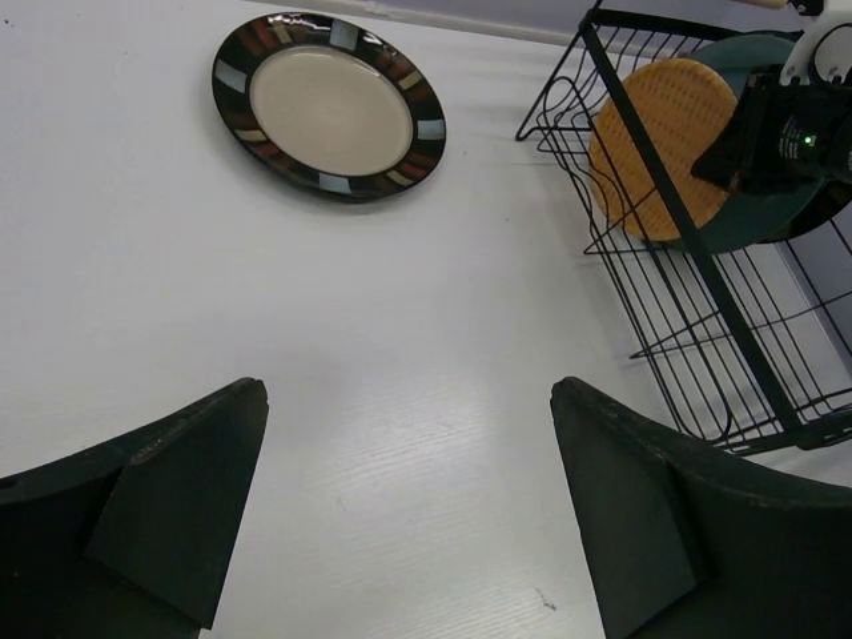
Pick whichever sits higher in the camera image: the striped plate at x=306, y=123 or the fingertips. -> the striped plate at x=306, y=123
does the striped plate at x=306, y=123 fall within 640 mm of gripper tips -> yes
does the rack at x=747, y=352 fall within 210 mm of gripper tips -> no
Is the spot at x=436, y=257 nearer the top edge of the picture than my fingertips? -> yes
